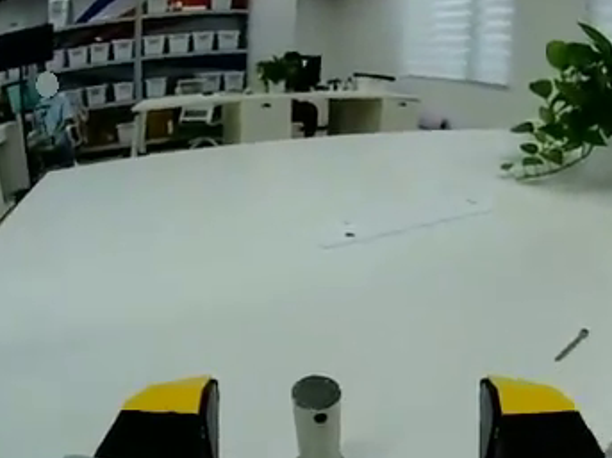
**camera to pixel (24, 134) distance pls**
I'd estimate 268cm.

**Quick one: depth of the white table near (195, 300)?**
31cm, roughly.

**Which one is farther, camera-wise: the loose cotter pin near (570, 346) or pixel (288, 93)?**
Farther: pixel (288, 93)

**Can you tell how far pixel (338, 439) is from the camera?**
Roughly 15cm from the viewpoint.

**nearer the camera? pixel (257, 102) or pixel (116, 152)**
I'd say pixel (257, 102).

